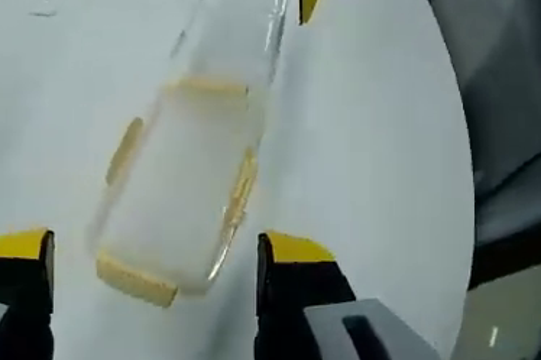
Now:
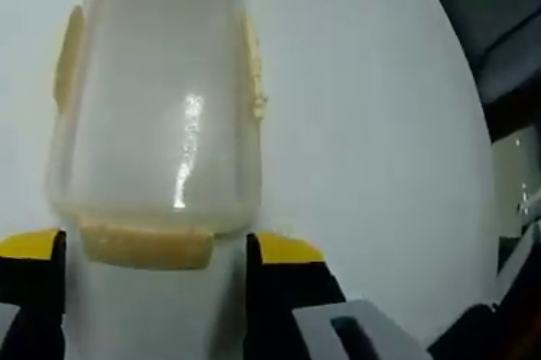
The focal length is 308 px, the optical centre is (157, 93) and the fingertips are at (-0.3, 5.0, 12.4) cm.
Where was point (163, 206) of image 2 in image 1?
[159, 263]
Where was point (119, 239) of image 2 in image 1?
[122, 274]
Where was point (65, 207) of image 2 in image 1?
[96, 248]
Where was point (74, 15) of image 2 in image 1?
[136, 120]
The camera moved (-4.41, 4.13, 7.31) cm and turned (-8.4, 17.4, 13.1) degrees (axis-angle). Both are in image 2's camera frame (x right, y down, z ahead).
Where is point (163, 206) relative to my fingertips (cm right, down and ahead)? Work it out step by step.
Match in image 1: (159, 263)
Lens distortion: too large to triangulate
Depth by eye ≈ 14.8 cm
Right of the camera ≈ 0.3 cm
Down from the camera ≈ 5.7 cm
Offset = (right, down, depth) - fingertips = (0.3, 5.7, 14.8) - (-0.3, 5.0, 12.4) = (0.6, 0.7, 2.4) cm
If I closed now, would that point be between the fingertips? no
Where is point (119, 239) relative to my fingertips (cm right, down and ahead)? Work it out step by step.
Match in image 1: (122, 274)
Lens distortion: too large to triangulate
Depth by eye ≈ 13.0 cm
Right of the camera ≈ -1.7 cm
Down from the camera ≈ 6.7 cm
Offset = (right, down, depth) - fingertips = (-1.7, 6.7, 13.0) - (-0.3, 5.0, 12.4) = (-1.4, 1.7, 0.6) cm
If I closed now, would that point be between the fingertips? maybe
